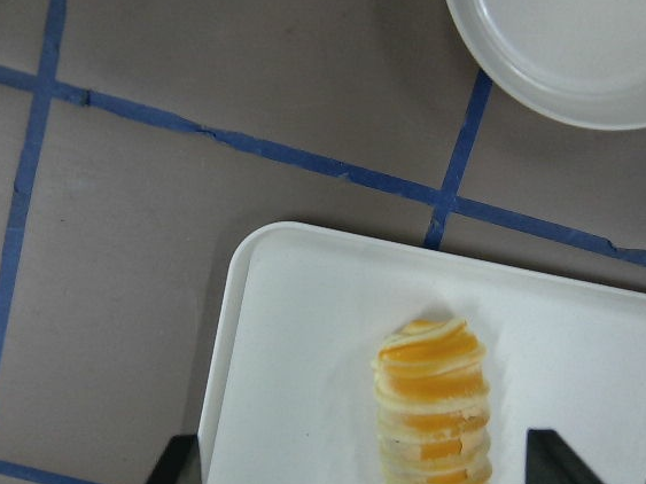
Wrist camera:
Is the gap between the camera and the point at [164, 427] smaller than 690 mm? Yes.
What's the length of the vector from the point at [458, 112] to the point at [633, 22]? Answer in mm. ~105 mm.
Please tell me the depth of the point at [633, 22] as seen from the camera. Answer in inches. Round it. ~12 in.
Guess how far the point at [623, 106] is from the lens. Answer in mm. ~292 mm.
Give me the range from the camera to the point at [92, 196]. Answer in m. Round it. ~0.31 m.
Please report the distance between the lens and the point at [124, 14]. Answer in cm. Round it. ~29 cm.
